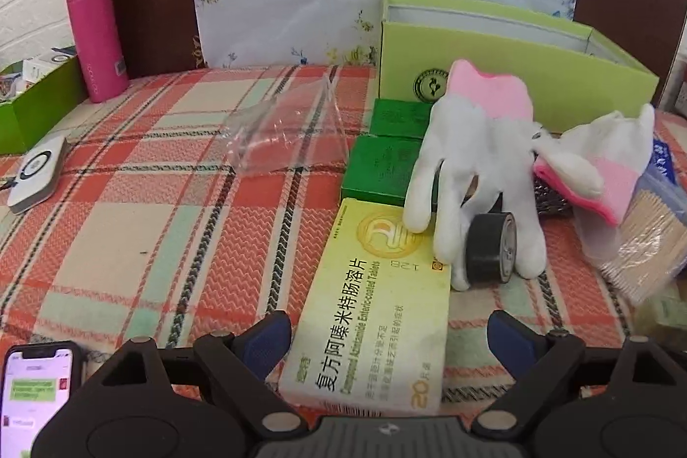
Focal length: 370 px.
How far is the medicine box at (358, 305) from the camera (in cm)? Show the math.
Actual size ≈ 6.5 cm
Opposite edges: (306, 300), (448, 316)
Size in pixels = √((448 - 306)² + (316 - 300)²) = 143 px
Distance = focal length × actual size / size in pixels = 370 × 6.5 / 143 = 16.8 cm
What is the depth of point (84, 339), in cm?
14.4
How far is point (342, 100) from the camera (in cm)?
33.3
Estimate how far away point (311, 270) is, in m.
0.198
